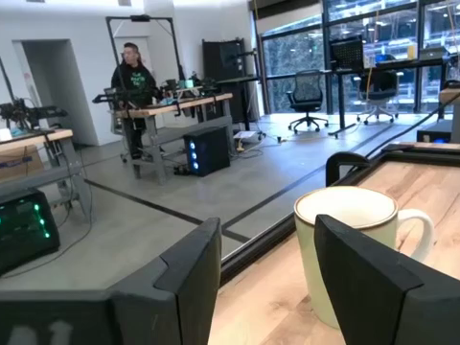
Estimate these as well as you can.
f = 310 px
Which should a helper touch first if told to work through the objects from right to left in this photo, the cream mug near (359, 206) or the handle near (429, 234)?

the handle

Which answer, right or left, is the true side of the gripper where the handle sits in the camera view?

right

